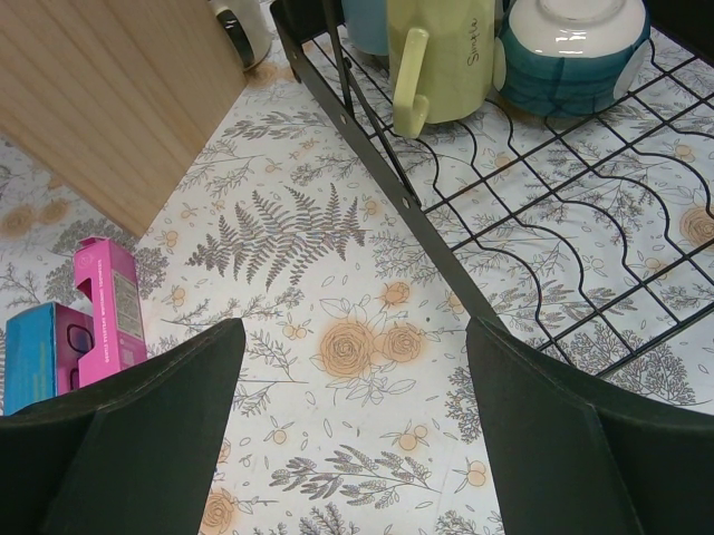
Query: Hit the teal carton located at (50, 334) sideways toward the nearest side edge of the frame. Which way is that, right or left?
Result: Left.
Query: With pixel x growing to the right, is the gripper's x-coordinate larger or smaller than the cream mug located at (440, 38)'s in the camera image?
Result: Smaller.
